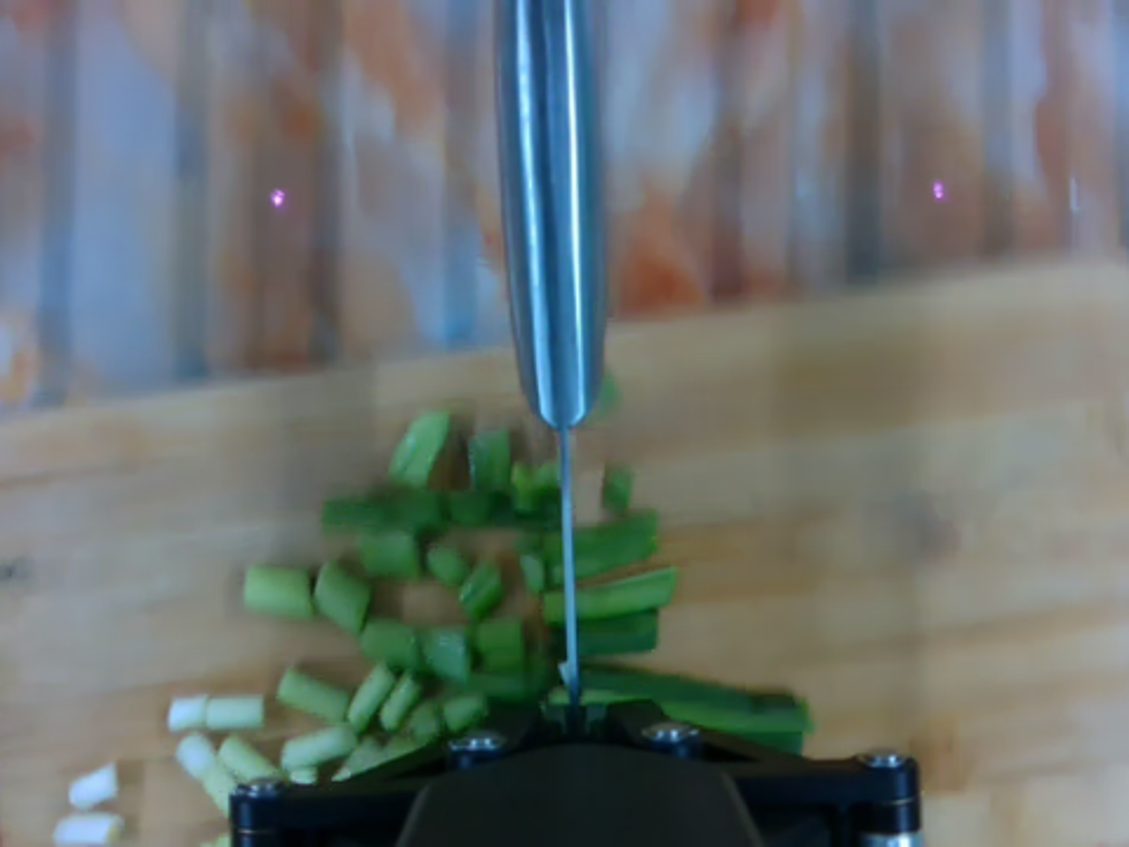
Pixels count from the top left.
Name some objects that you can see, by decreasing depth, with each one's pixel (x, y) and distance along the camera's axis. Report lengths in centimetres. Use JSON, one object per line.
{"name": "chopped green onion", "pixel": [617, 481], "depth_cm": 29.8}
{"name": "chopped green onion", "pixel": [490, 452], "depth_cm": 29.7}
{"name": "chopped green onion", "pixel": [655, 589], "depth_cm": 29.6}
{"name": "chopped green onion", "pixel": [389, 554], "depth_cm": 29.4}
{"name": "chopped green onion", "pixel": [445, 563], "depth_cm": 29.4}
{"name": "chopped green onion", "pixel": [412, 464], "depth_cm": 29.4}
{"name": "chopped green onion", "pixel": [269, 591], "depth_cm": 29.3}
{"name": "chopped green onion", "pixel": [481, 594], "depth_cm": 29.2}
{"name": "chopped green onion", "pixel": [339, 596], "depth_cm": 29.2}
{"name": "chopped green onion", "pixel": [299, 690], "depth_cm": 29.2}
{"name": "chopped green onion", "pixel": [462, 711], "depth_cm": 29.2}
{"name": "chopped green onion", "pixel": [499, 643], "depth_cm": 29.1}
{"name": "chopped green onion", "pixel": [238, 756], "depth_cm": 29.1}
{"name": "chopped green onion", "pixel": [391, 643], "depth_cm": 29.1}
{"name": "chopped green onion", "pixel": [445, 650], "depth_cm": 29.0}
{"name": "chopped green onion", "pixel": [330, 744], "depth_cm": 29.0}
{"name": "chopped green onion", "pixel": [372, 692], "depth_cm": 29.0}
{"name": "chopped green onion", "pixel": [408, 690], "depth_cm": 29.0}

